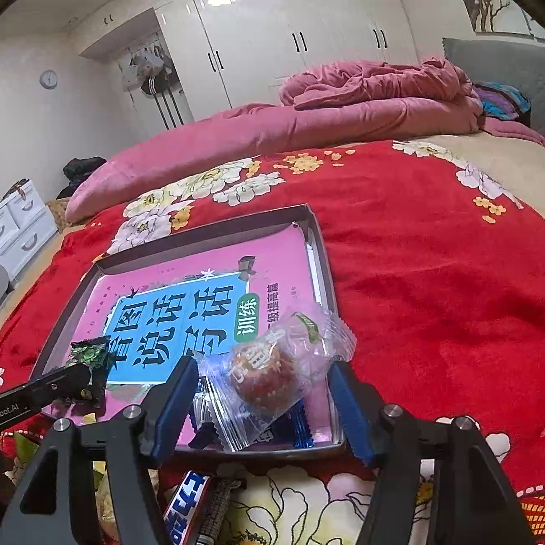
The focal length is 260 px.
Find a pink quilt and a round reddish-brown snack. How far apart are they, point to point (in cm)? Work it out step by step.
Pink quilt: pixel (398, 103), depth ≈ 46.9 cm
Round reddish-brown snack: pixel (263, 375), depth ≈ 9.9 cm
Gap in the image plane ≈ 64.0 cm
Depth gap = 46.9 - 9.9 = 37.0 cm
Straight-line distance = sqrt(gap in the image plane^2 + depth gap^2) = sqrt(64.0^2 + 37.0^2) = 73.9 cm
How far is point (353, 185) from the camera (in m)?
0.29
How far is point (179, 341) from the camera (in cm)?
20.4
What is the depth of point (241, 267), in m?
0.25
